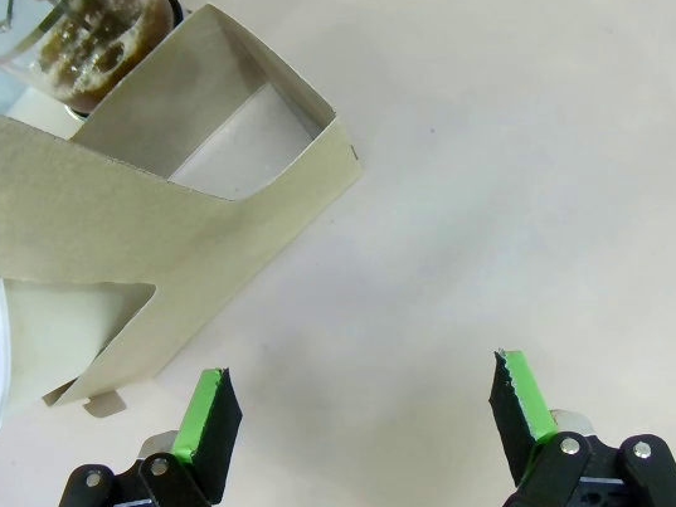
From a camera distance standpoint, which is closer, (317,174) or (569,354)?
(317,174)

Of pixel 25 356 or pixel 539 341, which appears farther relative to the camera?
pixel 539 341

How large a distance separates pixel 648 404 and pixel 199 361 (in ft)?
0.866

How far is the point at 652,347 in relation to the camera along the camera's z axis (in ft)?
0.689

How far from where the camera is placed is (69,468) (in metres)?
0.270

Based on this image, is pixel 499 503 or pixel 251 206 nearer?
pixel 251 206

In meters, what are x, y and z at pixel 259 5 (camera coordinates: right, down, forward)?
(-0.053, -0.163, 0.267)

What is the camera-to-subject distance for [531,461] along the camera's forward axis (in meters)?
0.094

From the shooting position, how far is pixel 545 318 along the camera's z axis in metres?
0.224

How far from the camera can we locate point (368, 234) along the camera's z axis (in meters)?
0.244

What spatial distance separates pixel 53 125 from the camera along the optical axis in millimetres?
290

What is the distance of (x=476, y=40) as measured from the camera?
241 millimetres

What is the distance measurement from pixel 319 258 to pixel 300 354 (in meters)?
0.054

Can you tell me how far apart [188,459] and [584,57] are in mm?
280

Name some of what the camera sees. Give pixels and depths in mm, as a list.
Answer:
- pitcher (29,19): 146 mm
- carrier (166,247): 157 mm

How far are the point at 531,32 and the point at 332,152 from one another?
156 millimetres

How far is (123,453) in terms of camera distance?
0.858 feet

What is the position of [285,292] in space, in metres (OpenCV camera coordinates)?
(-0.029, 0.021, 0.250)
